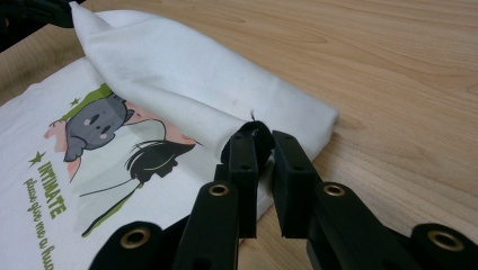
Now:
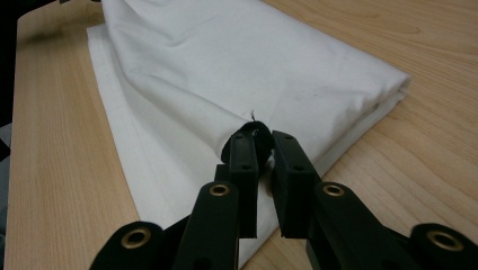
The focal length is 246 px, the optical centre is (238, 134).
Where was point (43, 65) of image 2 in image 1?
out of view
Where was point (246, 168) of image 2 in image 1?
on the gripper
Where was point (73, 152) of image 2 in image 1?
out of view
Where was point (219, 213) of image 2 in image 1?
on the gripper
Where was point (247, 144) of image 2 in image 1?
on the gripper
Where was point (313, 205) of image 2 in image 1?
on the gripper
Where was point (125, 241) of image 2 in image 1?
on the gripper
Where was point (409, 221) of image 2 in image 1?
out of view
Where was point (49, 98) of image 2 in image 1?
out of view
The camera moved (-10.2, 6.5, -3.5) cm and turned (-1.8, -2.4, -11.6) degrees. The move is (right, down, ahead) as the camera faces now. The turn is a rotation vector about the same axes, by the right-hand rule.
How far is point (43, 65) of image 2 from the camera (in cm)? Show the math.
In image 1: out of view, so can't triangulate
Depth ≈ 31.1 cm
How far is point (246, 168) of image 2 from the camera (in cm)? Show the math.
In image 1: it moves with the camera, so can't triangulate
Depth ≈ 7.7 cm
